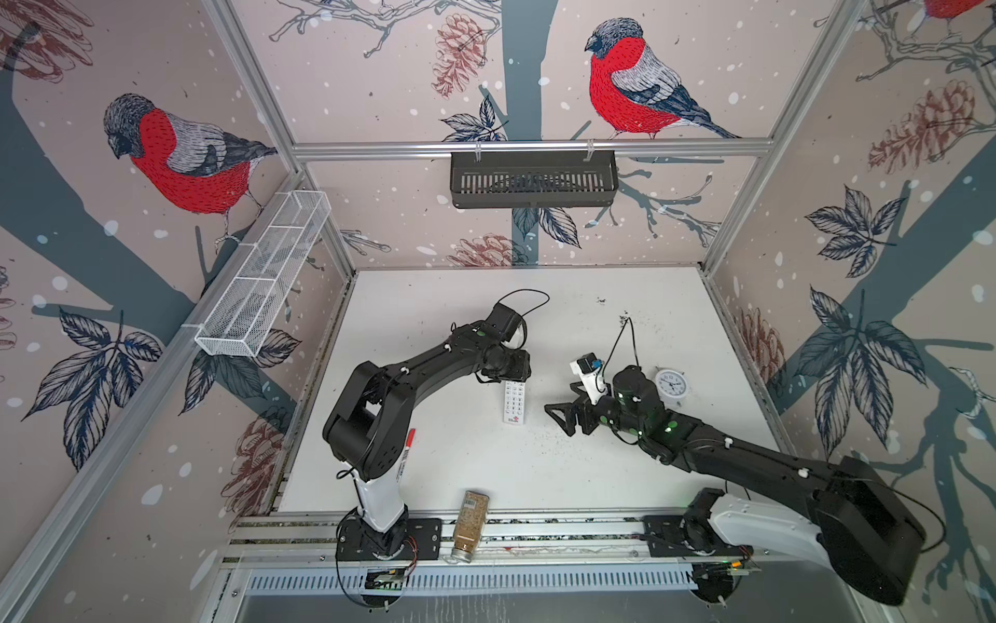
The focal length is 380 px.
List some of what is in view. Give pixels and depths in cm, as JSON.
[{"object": "glass spice jar", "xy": [471, 520], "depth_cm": 72.8}]
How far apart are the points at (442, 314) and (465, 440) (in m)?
0.41
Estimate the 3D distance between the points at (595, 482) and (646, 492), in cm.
11.1
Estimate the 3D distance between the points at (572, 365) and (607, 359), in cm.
7.0
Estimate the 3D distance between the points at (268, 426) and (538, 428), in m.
0.64
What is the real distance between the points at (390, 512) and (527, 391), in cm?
42.5
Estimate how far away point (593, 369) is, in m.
0.72
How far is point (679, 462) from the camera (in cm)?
60.3
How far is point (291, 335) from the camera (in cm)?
98.9
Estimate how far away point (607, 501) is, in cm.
79.4
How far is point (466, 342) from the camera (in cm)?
64.8
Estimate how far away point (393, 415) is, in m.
0.47
